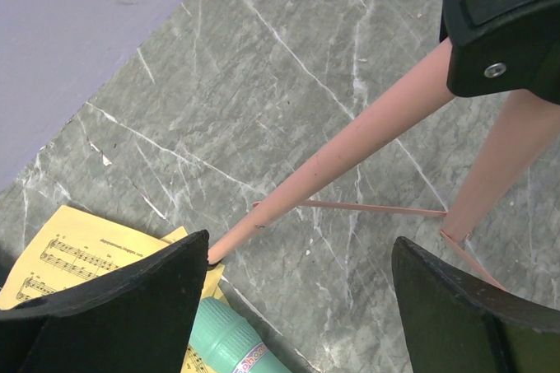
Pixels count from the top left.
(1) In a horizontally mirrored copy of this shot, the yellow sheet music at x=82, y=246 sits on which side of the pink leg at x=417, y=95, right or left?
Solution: right
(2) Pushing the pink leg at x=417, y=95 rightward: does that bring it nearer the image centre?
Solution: no
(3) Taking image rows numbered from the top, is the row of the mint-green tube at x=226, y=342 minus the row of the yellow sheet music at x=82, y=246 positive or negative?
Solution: positive
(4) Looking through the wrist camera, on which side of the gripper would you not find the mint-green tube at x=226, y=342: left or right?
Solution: right
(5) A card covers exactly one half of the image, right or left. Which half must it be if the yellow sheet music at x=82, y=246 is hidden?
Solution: left
